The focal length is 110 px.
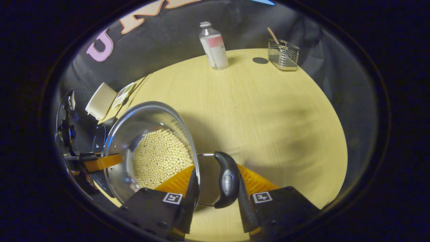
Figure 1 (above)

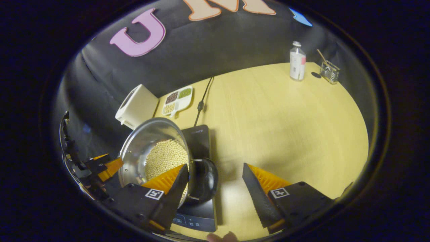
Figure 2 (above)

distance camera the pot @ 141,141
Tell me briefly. I'd say 257 millimeters.
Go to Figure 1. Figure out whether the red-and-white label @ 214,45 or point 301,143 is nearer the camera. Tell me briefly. Point 301,143, by the look of it.
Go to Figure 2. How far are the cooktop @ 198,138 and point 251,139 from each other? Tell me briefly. Straight line: 134 millimeters.
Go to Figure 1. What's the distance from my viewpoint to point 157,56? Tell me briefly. About 358 millimeters.
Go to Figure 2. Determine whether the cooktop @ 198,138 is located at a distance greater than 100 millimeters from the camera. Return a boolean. True
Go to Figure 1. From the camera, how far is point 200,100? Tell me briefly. I'd say 259 millimeters.
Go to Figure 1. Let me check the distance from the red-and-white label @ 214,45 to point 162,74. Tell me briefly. Close to 298 millimeters.
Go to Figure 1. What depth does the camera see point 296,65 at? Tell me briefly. It's about 218 millimeters away.
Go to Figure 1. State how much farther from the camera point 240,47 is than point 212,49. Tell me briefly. That's about 124 millimeters.
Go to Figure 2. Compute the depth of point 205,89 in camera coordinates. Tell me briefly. I'd estimate 456 millimeters.
